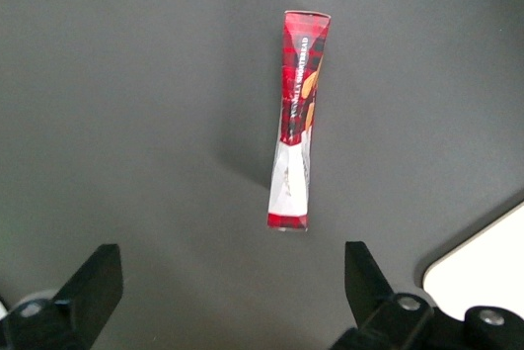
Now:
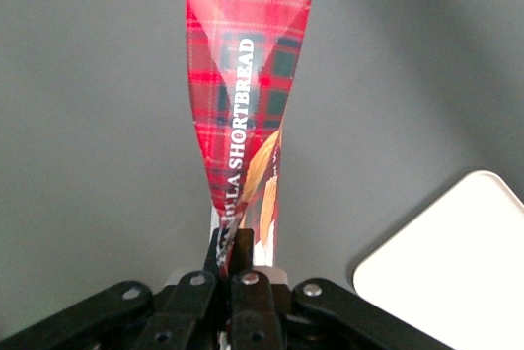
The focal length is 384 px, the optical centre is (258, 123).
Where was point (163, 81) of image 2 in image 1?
[212, 35]
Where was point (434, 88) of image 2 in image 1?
out of view
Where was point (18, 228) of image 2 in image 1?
[37, 199]
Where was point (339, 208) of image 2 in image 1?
[412, 197]
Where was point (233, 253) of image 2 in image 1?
on the gripper
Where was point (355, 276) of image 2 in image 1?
[426, 277]
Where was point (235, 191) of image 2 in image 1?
moved
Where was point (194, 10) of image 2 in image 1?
moved
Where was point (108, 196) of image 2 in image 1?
[140, 168]
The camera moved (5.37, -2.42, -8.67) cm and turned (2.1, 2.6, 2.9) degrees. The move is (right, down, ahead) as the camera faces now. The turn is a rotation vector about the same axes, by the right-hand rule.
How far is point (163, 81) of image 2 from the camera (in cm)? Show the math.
Same point in image 1: (212, 35)
Lens distortion: small
Without the rotation = (212, 35) rotated by (-2.1, -2.6, -2.9) degrees = (191, 52)
Shift in y = 52 - 81 = -29 px
Pixels from centre = 52 - 123 = -71 px
Depth = (focal length × move down - pixels from centre × move ahead) / shift = (384 × (-2.42) - (-71) × (-8.67)) / (-29) = (-929.28 - 615.57) / (-29) = -1544.85 / (-29) = 53.3 cm
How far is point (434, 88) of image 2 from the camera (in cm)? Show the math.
Same point in image 1: out of view, so can't triangulate
Depth by eye ≈ 53.0 cm
